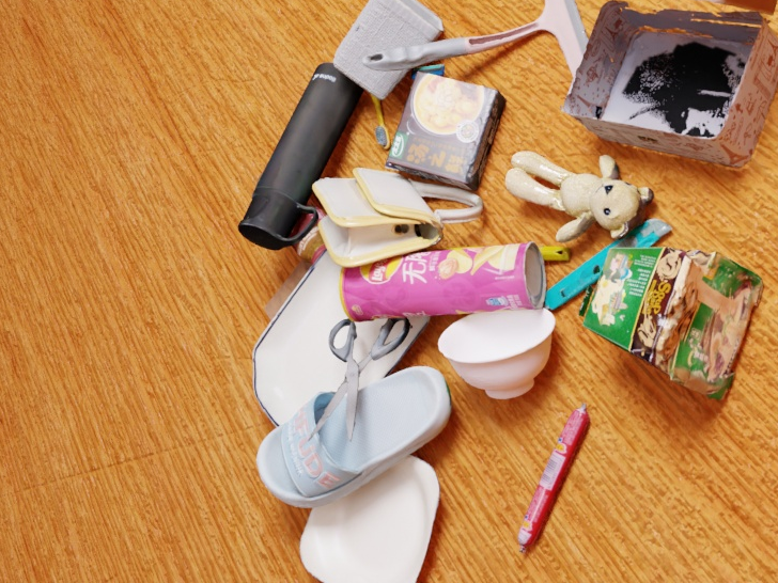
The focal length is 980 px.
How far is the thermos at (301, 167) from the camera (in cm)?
120.3
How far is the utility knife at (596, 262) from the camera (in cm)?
97.7
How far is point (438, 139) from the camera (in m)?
1.10
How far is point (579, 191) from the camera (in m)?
0.96
